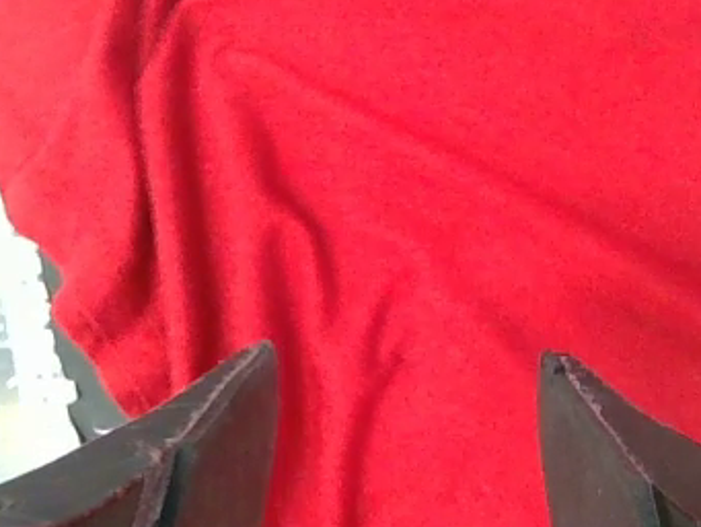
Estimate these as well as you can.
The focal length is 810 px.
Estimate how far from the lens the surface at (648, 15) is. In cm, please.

around 28.2 centimetres

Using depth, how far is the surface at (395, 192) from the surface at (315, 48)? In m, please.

around 0.066 metres

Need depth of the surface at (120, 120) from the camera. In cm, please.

around 33.9 centimetres

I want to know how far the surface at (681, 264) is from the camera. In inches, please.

around 11.0 inches

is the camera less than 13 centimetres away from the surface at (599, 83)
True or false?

false

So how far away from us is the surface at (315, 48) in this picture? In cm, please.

around 32.1 centimetres

